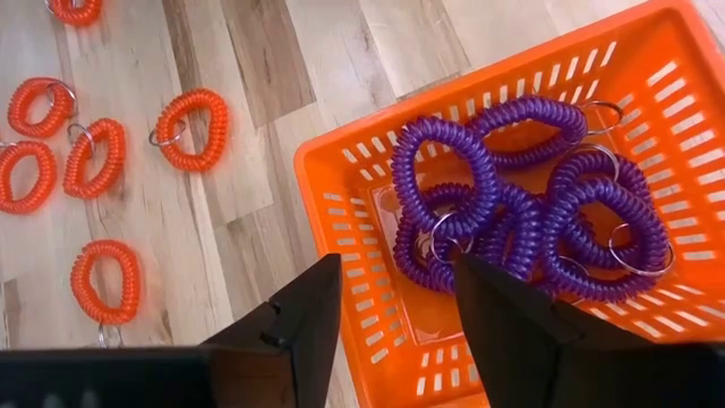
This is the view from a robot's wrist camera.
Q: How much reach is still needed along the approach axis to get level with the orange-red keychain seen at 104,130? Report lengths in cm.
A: About 16.0 centimetres along the axis.
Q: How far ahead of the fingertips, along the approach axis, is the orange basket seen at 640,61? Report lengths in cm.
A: Roughly 5.9 centimetres.
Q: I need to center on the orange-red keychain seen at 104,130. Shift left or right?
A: The orange-red keychain seen at 104,130? left.
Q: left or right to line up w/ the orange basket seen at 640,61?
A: Should be right.
